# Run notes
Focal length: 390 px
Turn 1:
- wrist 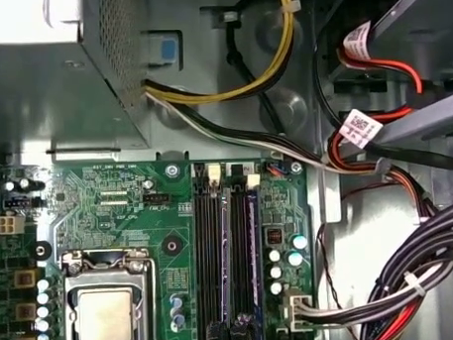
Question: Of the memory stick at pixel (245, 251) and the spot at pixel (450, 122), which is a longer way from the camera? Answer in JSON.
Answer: {"answer": "memory stick at pixel (245, 251)"}

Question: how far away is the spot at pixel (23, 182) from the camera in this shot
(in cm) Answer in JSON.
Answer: {"answer_cm": 21.1}

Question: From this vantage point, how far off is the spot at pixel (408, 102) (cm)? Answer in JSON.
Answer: {"answer_cm": 17.0}

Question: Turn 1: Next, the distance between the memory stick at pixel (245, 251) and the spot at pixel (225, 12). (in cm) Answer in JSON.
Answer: {"answer_cm": 14.8}

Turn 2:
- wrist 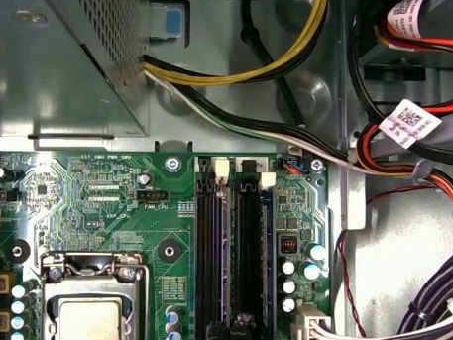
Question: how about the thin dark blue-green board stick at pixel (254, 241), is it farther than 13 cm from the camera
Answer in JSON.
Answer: {"answer": true}

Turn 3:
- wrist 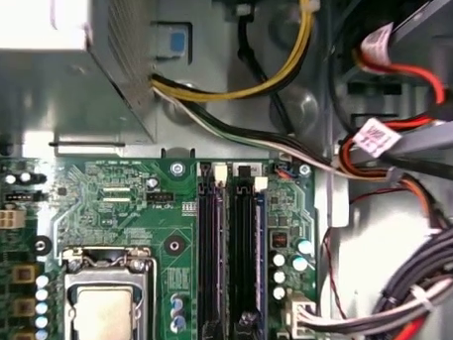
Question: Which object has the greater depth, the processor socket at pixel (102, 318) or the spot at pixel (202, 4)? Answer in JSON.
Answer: {"answer": "spot at pixel (202, 4)"}

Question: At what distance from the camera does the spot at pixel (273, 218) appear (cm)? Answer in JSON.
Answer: {"answer_cm": 22.6}

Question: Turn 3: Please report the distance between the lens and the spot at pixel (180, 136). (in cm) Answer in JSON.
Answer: {"answer_cm": 23.4}

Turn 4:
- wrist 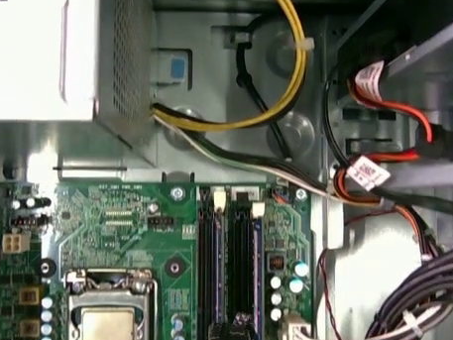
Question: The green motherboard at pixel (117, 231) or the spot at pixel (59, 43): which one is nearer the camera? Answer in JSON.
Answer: {"answer": "spot at pixel (59, 43)"}

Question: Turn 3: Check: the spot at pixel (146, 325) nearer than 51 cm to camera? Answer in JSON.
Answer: {"answer": true}

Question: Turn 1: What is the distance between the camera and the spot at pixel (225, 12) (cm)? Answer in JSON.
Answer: {"answer_cm": 25.0}

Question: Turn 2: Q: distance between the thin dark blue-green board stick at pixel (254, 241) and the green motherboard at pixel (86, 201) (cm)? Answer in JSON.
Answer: {"answer_cm": 8.5}

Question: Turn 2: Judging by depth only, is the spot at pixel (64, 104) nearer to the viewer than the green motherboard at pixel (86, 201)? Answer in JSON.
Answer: {"answer": true}

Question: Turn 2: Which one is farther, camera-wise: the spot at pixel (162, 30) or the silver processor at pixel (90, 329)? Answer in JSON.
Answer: {"answer": "spot at pixel (162, 30)"}

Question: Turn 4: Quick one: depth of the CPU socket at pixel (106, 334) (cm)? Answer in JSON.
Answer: {"answer_cm": 21.4}

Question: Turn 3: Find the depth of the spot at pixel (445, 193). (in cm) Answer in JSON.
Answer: {"answer_cm": 19.3}

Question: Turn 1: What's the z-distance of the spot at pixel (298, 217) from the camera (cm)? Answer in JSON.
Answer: {"answer_cm": 23.2}

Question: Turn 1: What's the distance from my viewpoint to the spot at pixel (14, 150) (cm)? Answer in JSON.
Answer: {"answer_cm": 22.1}

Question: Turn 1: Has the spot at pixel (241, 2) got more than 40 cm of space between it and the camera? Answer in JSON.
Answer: {"answer": false}

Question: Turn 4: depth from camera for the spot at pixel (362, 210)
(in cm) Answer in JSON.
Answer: {"answer_cm": 25.2}

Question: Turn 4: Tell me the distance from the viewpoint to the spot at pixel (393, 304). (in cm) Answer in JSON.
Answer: {"answer_cm": 19.0}

